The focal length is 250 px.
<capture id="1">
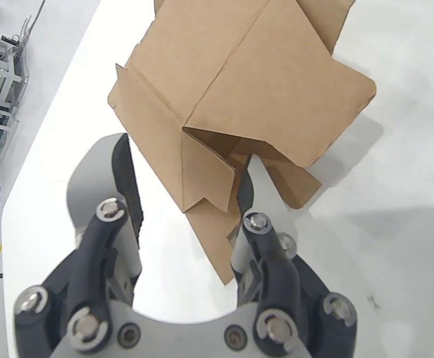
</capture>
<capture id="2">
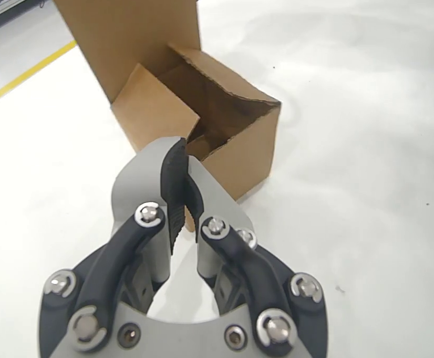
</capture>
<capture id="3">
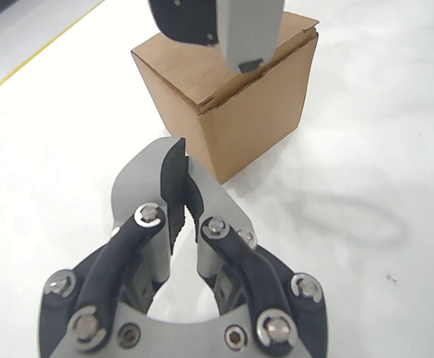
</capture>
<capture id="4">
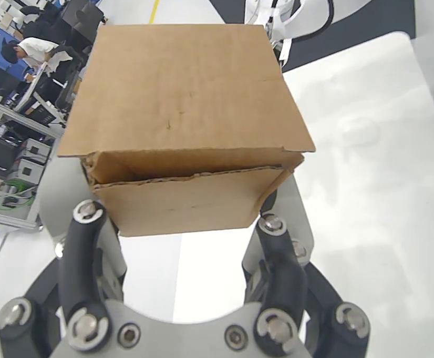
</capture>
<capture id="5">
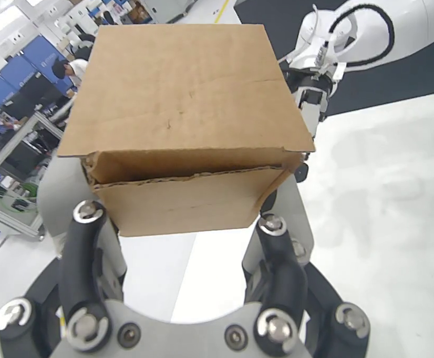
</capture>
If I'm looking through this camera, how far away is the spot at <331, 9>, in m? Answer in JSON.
{"estimate_m": 0.96}

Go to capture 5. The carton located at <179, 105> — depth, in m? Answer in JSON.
{"estimate_m": 0.09}

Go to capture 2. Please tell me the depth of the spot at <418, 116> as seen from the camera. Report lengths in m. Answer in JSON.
{"estimate_m": 0.24}

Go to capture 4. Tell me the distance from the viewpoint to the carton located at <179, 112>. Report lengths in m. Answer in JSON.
{"estimate_m": 0.09}

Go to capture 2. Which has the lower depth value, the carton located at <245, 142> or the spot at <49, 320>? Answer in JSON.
{"estimate": "spot at <49, 320>"}

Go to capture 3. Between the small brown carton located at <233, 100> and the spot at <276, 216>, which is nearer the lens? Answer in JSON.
{"estimate": "small brown carton located at <233, 100>"}

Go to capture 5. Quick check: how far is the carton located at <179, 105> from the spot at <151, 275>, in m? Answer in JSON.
{"estimate_m": 1.69}

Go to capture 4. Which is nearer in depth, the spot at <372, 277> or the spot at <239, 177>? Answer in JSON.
{"estimate": "spot at <239, 177>"}

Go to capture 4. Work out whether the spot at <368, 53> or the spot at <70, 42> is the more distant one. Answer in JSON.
{"estimate": "spot at <70, 42>"}

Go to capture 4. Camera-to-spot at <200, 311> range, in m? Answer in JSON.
{"estimate_m": 0.62}

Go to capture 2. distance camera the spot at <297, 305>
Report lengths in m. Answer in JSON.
{"estimate_m": 0.08}

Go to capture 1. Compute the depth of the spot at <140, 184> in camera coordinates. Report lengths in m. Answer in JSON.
{"estimate_m": 0.24}

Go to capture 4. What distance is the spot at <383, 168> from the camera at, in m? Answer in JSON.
{"estimate_m": 0.51}

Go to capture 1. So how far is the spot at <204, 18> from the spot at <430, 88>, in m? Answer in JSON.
{"estimate_m": 0.11}

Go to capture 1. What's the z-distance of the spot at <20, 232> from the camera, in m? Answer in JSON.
{"estimate_m": 0.41}

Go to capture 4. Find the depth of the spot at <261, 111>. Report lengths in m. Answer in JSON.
{"estimate_m": 0.09}

